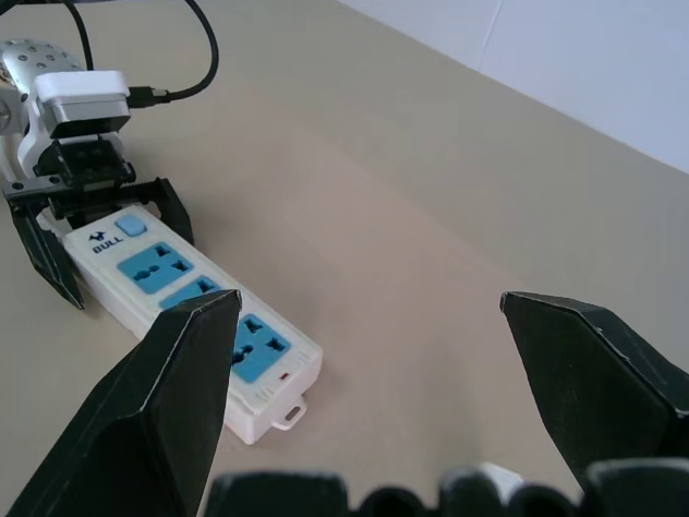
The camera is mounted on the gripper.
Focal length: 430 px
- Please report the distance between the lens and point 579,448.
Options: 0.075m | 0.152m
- 0.075m
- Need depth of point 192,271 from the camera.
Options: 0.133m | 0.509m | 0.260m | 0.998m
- 0.260m
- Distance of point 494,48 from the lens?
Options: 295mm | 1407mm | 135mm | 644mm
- 644mm
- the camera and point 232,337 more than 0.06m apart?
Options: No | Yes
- Yes
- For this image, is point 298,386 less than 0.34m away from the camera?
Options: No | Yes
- Yes
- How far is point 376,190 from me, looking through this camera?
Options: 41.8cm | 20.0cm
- 41.8cm
